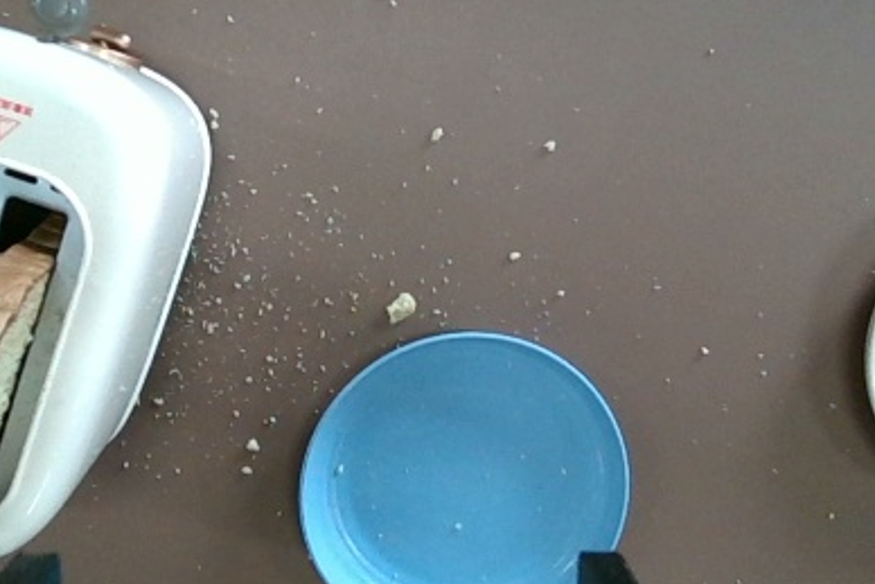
> Which direction in the picture, right or left, would the white two-slot toaster travel if it were pushed directly away from the gripper?
Left.
> If you stood in front of the camera, facing it, which way, left or right, would you turn your head to look straight at the white two-slot toaster?
Right.
